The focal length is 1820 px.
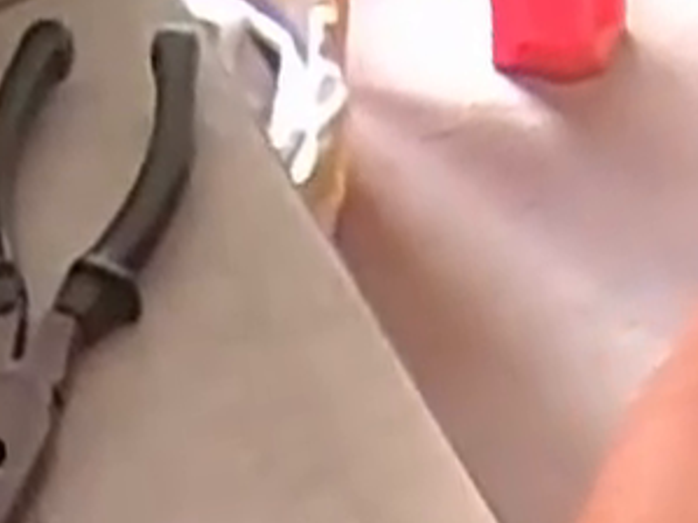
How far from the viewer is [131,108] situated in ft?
1.707

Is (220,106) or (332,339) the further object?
(220,106)

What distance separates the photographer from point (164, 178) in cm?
47.9

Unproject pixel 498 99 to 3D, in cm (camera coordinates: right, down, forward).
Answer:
(14.0, -15.3, 171.0)

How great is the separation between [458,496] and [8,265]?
0.121 metres

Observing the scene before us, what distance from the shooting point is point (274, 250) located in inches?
18.48

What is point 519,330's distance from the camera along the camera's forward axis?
1.595 m

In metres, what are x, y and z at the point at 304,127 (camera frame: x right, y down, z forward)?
(-0.021, -0.065, 0.882)

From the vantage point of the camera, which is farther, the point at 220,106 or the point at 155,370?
the point at 220,106

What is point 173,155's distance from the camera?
0.486 meters

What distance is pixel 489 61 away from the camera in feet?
5.659

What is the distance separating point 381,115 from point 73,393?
47.44 inches

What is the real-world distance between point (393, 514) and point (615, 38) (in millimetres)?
1418

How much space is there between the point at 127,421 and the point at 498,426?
1126mm

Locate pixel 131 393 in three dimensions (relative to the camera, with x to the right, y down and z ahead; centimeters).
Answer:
(-5.1, 3.1, 43.8)

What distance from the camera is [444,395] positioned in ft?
5.033

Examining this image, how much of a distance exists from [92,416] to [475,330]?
116.5cm

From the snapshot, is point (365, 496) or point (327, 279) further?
point (327, 279)

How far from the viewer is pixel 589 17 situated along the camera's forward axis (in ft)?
5.731

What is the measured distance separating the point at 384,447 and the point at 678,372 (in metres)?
0.094

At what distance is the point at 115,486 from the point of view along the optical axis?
418mm
